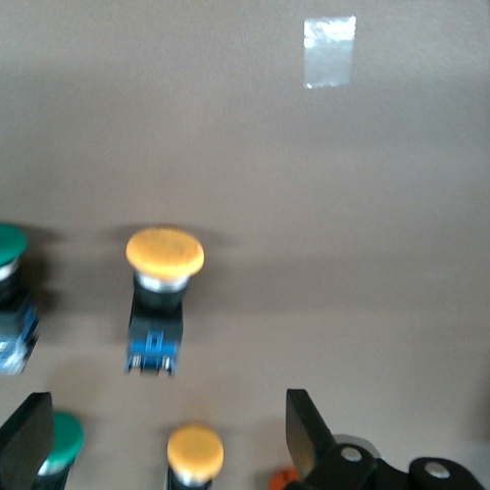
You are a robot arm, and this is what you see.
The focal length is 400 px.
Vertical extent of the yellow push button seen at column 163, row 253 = 3.5cm
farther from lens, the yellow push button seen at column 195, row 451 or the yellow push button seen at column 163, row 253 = The yellow push button seen at column 195, row 451
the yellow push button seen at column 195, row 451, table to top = 3.2cm
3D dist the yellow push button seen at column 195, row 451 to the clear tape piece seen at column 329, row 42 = 25.9cm
